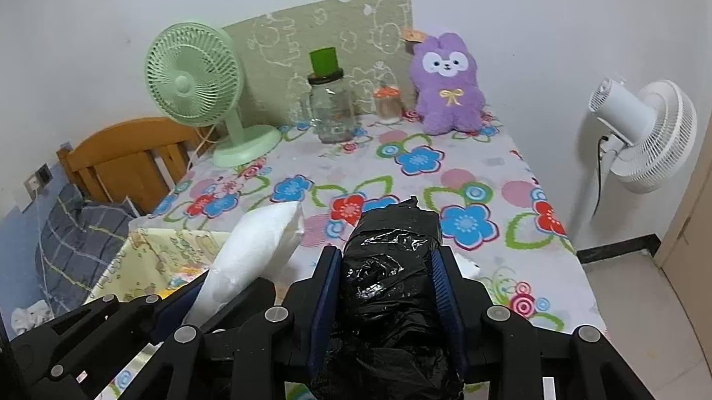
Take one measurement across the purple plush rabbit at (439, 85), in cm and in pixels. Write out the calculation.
Actual size ≈ 12.0 cm
Opposite edges: (417, 89), (476, 79)
Apparent size = √((476 − 417)² + (89 − 79)²) = 60 px
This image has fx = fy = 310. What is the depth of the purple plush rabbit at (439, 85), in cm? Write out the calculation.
Distance from the camera = focal length × actual size ÷ apparent size = 310 × 12.0 ÷ 60 = 62.0 cm
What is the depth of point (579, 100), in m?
0.683
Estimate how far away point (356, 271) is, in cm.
11.1
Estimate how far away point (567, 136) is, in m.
0.745
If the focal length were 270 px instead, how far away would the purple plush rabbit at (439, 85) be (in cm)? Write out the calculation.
Distance from the camera = focal length × actual size ÷ apparent size = 270 × 12.0 ÷ 60 = 54.0 cm
